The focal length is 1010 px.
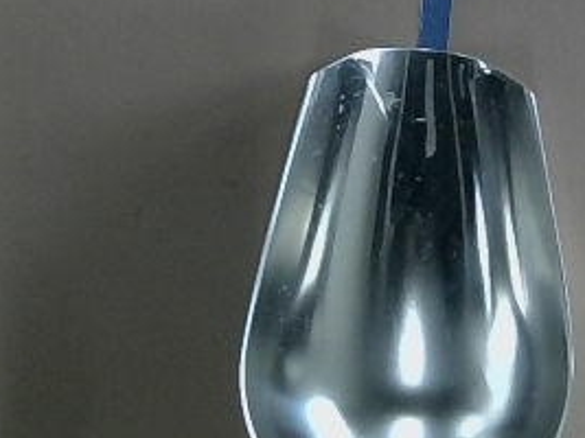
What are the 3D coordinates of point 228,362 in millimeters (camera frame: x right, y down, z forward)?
(-21, 48, 345)

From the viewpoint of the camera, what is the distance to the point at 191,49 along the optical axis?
1.105 ft

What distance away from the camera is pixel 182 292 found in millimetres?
345

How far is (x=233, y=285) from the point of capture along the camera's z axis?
342 millimetres

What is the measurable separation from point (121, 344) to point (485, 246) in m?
0.126

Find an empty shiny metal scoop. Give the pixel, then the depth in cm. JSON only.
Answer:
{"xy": [410, 327], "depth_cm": 30.9}

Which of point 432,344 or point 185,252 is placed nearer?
point 432,344

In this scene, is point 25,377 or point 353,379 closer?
point 353,379

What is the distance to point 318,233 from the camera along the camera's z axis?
31.2 cm

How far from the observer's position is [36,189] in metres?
0.347

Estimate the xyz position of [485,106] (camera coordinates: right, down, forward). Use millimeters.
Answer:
(61, -36, 317)

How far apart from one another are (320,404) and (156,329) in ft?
0.223

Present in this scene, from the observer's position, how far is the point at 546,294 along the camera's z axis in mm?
310

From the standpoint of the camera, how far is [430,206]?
1.023ft

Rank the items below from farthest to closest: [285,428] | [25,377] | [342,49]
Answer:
[25,377] > [342,49] > [285,428]

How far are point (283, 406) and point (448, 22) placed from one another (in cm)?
13.2

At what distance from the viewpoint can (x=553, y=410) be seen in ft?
0.995

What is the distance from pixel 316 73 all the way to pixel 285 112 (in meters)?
0.021
